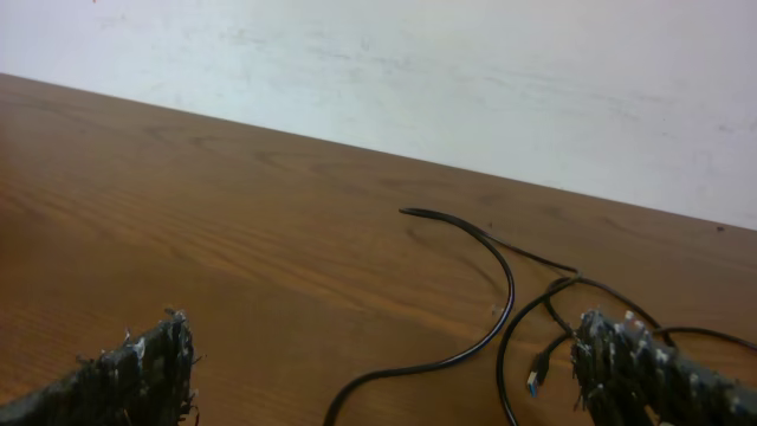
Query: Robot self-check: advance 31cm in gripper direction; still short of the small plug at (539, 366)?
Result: No
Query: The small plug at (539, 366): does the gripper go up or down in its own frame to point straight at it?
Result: down
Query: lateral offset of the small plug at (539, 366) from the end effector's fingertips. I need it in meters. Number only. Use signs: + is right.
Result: +0.127
